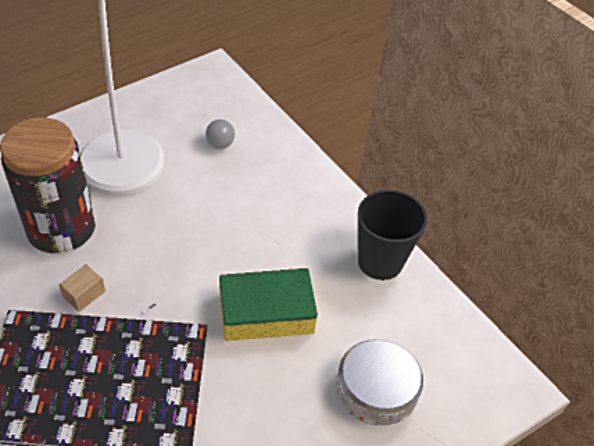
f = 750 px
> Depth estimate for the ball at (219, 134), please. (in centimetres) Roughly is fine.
Its depth is about 98 cm.
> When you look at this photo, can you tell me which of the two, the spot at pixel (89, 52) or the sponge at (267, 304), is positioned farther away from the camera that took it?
I think the spot at pixel (89, 52).
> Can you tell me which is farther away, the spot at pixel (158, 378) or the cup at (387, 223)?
It would be the cup at (387, 223).
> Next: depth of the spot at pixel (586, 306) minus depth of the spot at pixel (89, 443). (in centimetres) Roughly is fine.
54 cm farther.
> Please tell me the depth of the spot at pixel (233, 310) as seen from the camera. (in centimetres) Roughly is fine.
Maybe 80 cm.
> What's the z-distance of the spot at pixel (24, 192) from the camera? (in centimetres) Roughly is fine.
Close to 79 cm.
